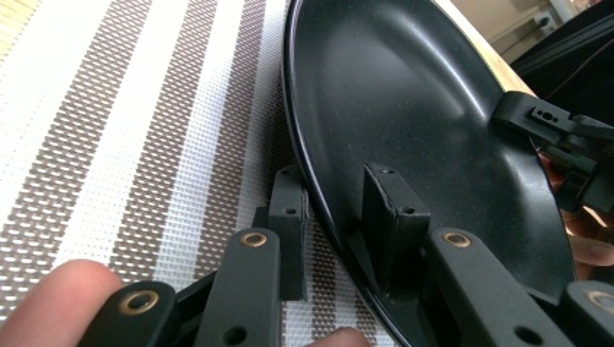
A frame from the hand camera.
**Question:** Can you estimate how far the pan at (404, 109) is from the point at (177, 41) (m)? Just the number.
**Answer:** 0.130

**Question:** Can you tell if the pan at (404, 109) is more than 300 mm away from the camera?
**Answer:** Nope

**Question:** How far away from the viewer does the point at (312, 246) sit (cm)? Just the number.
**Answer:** 11.7

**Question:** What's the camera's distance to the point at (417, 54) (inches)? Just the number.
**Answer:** 8.2

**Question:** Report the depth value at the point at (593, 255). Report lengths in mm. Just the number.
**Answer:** 195

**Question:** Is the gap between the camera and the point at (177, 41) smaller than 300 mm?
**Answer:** Yep

